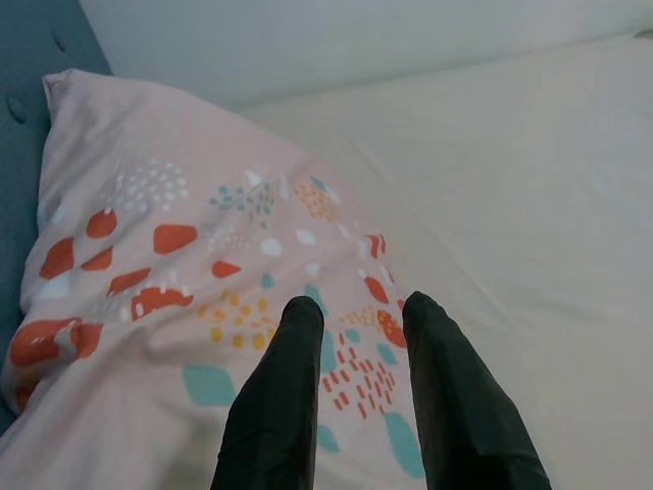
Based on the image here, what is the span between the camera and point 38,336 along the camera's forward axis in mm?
210

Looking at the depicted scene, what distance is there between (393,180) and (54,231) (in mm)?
484

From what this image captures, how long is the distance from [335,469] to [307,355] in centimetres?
14.0

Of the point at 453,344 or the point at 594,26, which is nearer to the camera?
the point at 453,344

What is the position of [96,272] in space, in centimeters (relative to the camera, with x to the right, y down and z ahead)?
(-13.9, 1.8, 24.8)

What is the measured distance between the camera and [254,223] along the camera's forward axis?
308 mm

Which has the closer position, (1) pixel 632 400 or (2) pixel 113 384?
(2) pixel 113 384

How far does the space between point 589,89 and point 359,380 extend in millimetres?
884

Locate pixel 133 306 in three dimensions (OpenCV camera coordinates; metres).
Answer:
(-0.101, 0.033, 0.213)

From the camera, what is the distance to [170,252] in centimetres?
26.4

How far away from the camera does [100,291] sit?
241 millimetres

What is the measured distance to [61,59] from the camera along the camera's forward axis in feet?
1.588

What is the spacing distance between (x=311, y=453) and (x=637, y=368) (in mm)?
480

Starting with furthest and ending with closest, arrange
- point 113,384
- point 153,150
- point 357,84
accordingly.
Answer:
point 357,84
point 153,150
point 113,384

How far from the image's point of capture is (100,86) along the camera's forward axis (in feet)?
1.297

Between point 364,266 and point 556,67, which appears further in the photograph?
point 556,67

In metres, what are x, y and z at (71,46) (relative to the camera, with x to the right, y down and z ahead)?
(-0.330, -0.250, 0.534)

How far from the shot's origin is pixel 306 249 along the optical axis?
12.88 inches

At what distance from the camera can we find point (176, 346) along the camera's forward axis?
199mm

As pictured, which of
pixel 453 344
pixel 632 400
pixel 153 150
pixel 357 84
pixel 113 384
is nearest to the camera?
pixel 453 344

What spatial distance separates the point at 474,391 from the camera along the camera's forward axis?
0.230ft

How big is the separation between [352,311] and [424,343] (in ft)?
0.704

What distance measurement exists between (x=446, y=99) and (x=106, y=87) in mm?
653
